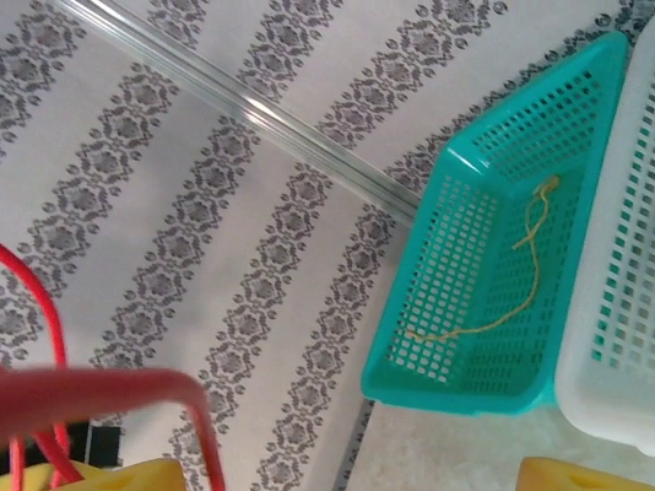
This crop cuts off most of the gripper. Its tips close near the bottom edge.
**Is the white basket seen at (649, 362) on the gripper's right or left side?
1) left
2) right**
2)

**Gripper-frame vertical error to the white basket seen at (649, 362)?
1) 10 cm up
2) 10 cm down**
2)

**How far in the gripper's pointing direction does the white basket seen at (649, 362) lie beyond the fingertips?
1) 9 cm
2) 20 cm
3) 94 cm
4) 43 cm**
2)

